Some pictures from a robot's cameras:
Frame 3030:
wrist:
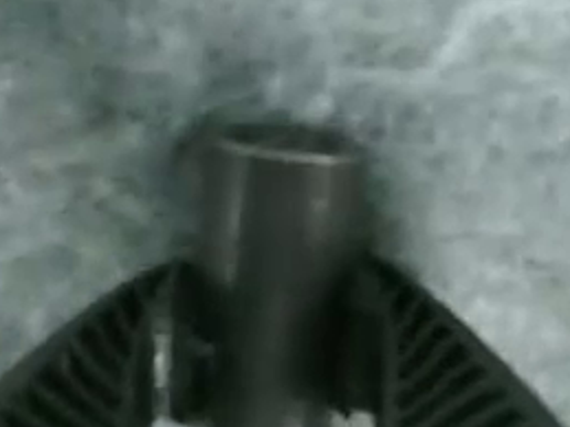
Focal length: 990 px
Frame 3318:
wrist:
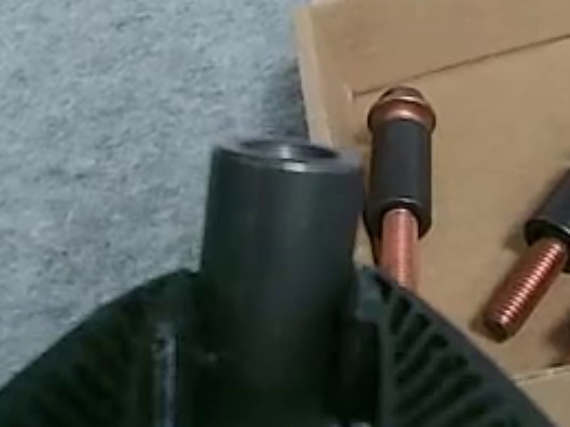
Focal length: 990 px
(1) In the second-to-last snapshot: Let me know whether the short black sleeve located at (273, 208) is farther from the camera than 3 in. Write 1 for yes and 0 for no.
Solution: 1
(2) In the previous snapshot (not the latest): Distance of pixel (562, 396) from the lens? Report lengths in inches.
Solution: 4.6 in
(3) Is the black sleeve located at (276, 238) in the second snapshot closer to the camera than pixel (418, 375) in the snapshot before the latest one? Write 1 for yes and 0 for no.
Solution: 0
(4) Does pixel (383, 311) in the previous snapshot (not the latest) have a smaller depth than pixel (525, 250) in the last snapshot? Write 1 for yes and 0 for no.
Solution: 1
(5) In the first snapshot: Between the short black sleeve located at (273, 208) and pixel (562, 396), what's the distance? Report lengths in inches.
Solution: 1.6 in
